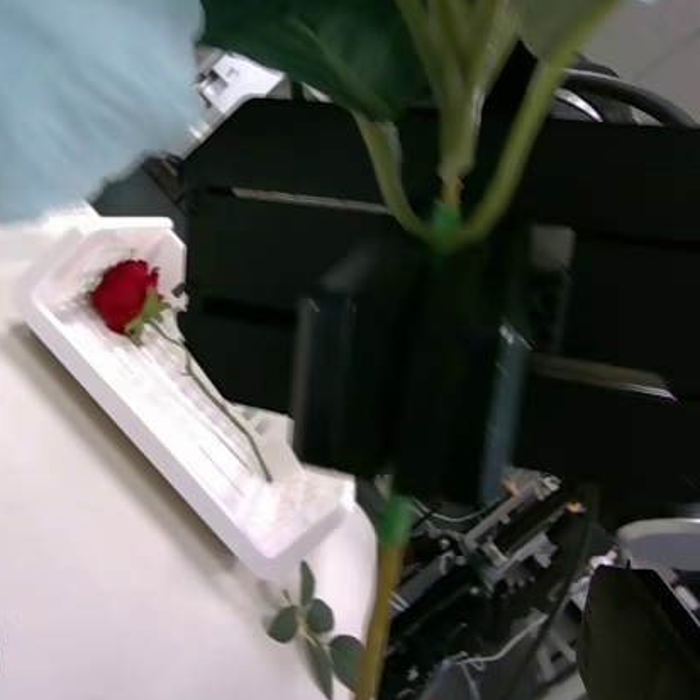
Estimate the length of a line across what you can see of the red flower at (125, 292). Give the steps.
Real span ~ 7.9 cm
Endpoints: (101, 319), (148, 267)
Apparent span = sqrt((148 - 101)**2 + (319 - 267)**2) = 70 px
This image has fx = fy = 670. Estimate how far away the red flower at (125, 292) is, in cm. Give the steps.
Depth = focal length * real span / apparent span = 670 * 7.9 / 70 = 75.6 cm
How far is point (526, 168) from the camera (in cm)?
10.6
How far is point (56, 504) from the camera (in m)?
0.488
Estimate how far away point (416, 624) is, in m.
1.019
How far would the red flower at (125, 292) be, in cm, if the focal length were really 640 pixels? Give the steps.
Depth = focal length * real span / apparent span = 640 * 7.9 / 70 = 72.2 cm
